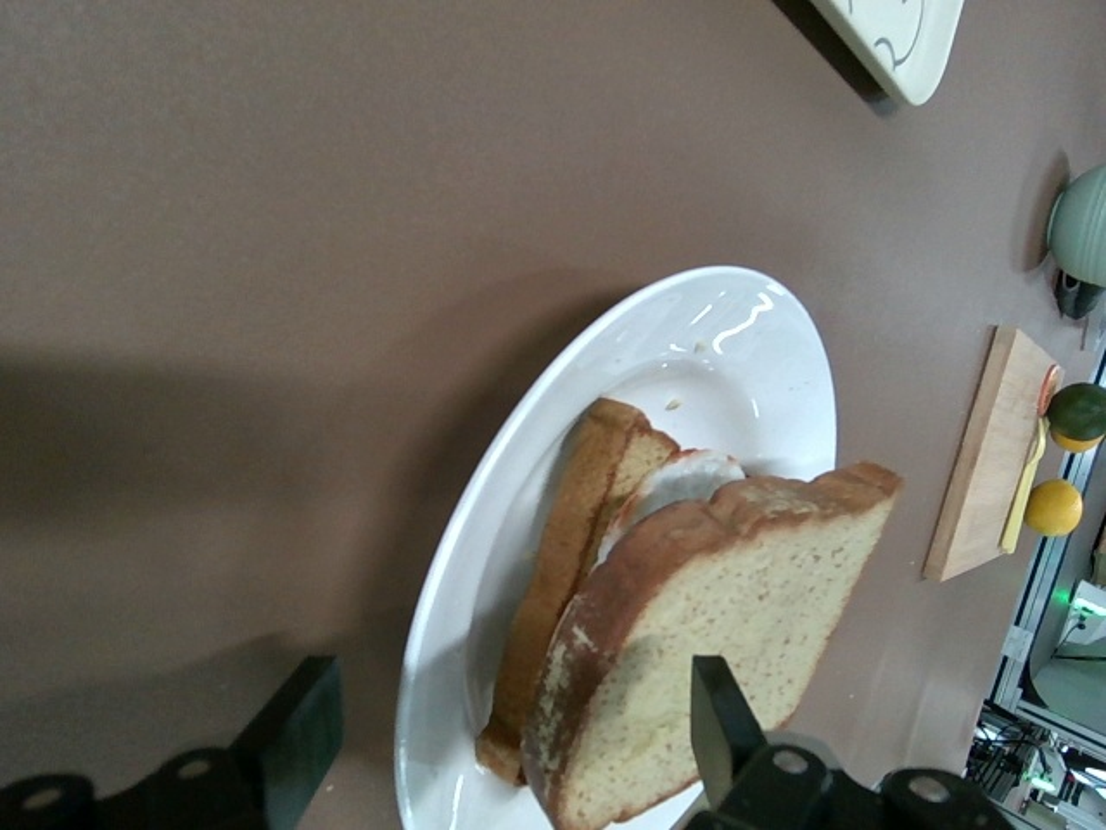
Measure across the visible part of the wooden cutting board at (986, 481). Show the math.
Real size ≈ 23.3 cm
Edge pixels: (960, 572), (1028, 338)
Size in the image = sqrt((1028 - 960)^2 + (572 - 338)^2) = 244 px
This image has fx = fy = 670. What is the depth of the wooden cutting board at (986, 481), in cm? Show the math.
Distance = focal length * real size / size in the image = 670 * 23.3 / 244 = 64.0 cm
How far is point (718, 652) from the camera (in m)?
0.186
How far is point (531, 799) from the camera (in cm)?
21.0
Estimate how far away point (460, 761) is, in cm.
17.9
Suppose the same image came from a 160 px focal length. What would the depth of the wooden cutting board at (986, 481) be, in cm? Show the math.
Distance = focal length * real size / size in the image = 160 * 23.3 / 244 = 15.3 cm
